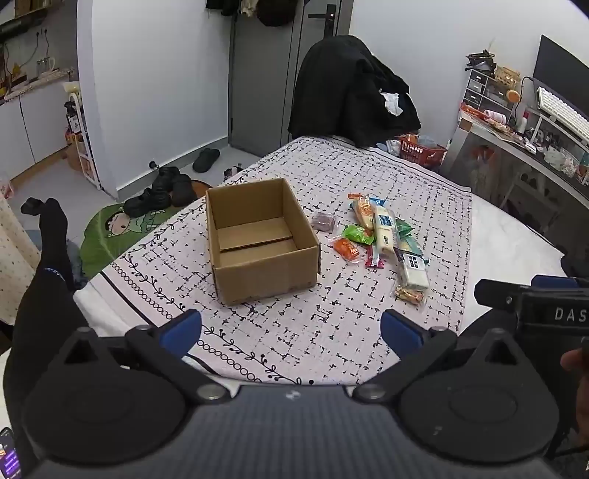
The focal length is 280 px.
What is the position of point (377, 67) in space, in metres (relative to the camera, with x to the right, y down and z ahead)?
(0.324, -0.673, 0.834)

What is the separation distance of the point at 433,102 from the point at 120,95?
1501mm

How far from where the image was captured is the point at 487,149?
0.884 meters

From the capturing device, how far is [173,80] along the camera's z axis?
1221mm

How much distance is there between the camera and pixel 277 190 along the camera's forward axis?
52.5cm

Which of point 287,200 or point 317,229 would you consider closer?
point 287,200

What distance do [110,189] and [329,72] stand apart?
51.04 inches

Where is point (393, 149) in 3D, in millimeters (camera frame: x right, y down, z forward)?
(363, -345, 891)

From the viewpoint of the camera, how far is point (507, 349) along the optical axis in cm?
6.6

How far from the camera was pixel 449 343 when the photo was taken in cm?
7.9

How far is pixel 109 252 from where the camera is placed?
102.1 centimetres

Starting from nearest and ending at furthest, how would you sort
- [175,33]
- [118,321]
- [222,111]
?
1. [118,321]
2. [175,33]
3. [222,111]

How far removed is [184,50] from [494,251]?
1.679 m

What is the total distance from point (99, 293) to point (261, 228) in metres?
0.341

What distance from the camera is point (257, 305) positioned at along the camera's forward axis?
42.6cm

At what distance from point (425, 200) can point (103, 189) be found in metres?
1.660

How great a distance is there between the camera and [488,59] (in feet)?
2.273

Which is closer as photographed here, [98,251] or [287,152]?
[287,152]

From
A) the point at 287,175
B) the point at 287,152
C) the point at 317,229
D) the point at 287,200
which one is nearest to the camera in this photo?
the point at 287,200

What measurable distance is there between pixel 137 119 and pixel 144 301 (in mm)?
1224

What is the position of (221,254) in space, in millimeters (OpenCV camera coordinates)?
(-129, 15, 493)

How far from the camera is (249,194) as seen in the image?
0.515 meters

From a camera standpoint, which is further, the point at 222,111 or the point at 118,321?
the point at 222,111
